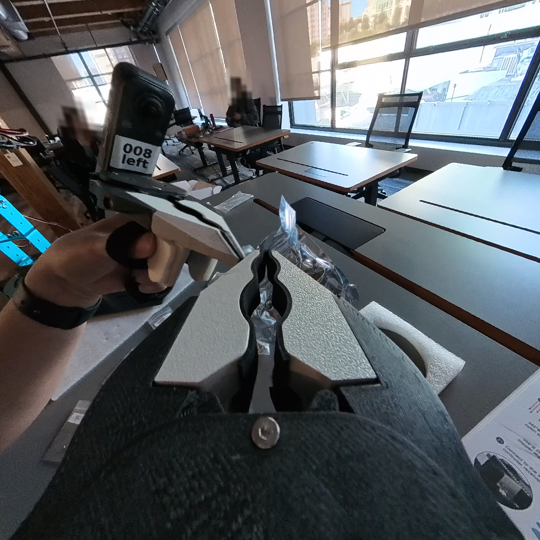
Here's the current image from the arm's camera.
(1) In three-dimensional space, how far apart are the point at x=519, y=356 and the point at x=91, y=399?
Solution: 0.51 m
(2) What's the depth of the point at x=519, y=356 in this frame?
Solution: 0.25 m
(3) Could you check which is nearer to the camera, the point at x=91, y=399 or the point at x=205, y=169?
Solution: The point at x=91, y=399
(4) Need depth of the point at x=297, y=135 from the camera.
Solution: 4.59 m
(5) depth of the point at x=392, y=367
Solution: 0.07 m
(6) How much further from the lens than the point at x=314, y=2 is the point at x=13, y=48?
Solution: 1.55 m
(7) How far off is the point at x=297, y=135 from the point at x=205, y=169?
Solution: 1.98 m
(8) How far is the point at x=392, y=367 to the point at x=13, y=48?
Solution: 8.65 m
